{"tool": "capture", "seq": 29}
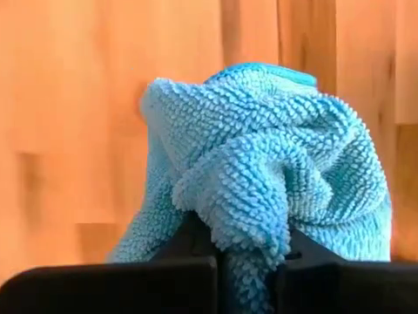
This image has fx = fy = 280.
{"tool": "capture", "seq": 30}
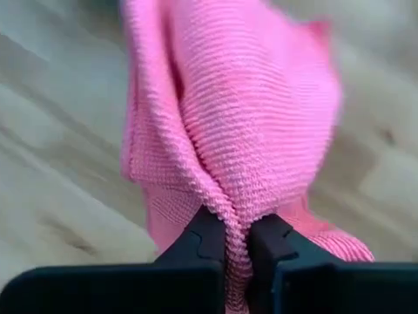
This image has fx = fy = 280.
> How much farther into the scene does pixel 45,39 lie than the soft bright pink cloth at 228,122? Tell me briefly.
Around 16 centimeters, I think.
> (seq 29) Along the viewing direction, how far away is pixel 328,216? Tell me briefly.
9 centimeters or so.
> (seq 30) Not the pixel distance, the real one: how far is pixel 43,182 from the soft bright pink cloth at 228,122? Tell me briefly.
My estimate is 25 centimeters.
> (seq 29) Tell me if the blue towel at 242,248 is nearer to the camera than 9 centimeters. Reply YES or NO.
YES
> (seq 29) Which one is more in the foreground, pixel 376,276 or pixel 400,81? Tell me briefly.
Pixel 376,276 is closest.
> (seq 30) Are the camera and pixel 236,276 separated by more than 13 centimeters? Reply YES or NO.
NO
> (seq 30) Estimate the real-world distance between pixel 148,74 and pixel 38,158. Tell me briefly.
They're about 22 centimeters apart.
